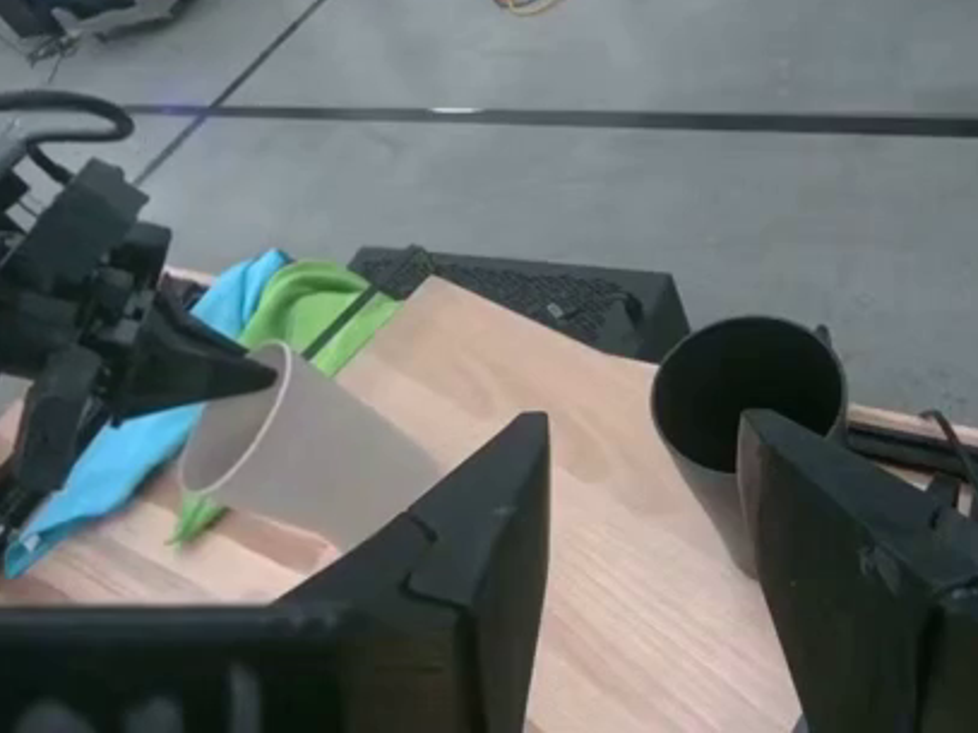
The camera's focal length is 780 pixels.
Prompt: Would the claim 'the black cup seen at (750, 361) sits to the left of the beige tumbler seen at (296, 457) from the camera's view' be accurate?
Response: no

Prompt: Tap the beige tumbler seen at (296, 457) on its right side, camera view. Does the beige tumbler seen at (296, 457) end up closer or farther, relative to the black cup seen at (750, 361)?
Response: farther

